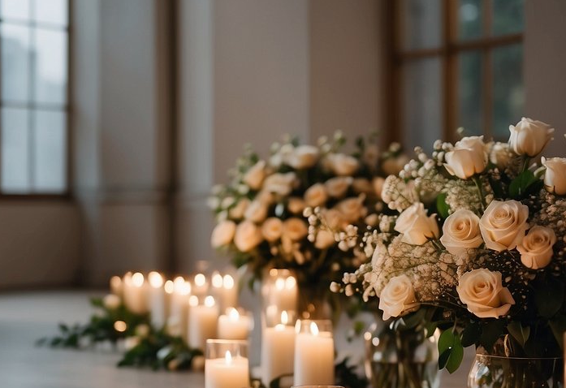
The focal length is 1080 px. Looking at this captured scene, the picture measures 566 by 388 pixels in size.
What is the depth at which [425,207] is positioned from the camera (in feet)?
9.24

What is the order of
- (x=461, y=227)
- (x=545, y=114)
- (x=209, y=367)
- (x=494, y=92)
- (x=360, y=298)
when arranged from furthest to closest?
(x=494, y=92)
(x=545, y=114)
(x=360, y=298)
(x=209, y=367)
(x=461, y=227)

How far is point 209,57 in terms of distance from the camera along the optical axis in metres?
10.1

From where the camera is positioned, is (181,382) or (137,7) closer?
(181,382)

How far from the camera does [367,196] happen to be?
4.01 metres

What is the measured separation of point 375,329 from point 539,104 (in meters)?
1.88

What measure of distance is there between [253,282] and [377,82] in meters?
5.73

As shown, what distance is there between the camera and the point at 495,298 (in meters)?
2.19

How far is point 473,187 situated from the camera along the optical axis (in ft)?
7.77

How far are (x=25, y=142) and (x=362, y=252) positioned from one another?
7682 millimetres

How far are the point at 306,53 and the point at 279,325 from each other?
622 centimetres

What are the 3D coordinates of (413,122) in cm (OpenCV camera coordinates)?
(115, -64, 973)

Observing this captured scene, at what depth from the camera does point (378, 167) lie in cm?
417

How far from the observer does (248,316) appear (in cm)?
389

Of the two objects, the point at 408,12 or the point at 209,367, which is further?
the point at 408,12

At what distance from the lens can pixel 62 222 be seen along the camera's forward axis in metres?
10.9

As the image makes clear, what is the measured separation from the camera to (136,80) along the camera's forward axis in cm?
1056

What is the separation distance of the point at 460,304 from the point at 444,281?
3.0 inches

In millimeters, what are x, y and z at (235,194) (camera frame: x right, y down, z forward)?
(-191, 2, 4383)

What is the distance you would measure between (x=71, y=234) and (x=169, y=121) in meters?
1.59

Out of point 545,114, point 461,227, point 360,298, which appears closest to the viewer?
point 461,227

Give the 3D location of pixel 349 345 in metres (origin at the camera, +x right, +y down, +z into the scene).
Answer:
(0.36, 0.81, 5.81)

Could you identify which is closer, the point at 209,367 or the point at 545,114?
the point at 209,367
